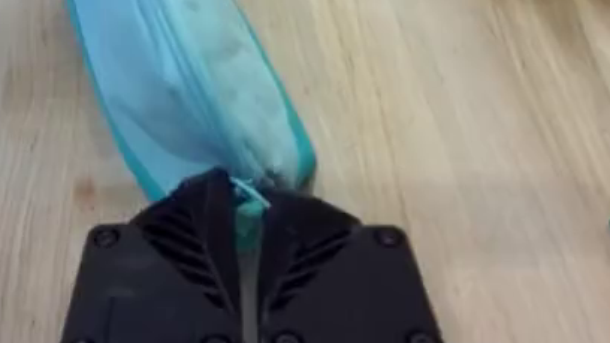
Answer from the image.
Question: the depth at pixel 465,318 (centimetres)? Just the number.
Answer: 23

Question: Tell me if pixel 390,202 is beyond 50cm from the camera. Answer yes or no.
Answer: no

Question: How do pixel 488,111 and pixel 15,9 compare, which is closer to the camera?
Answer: pixel 488,111

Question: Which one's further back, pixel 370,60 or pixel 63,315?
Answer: pixel 370,60

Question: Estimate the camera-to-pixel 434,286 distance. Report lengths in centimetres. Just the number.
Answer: 24

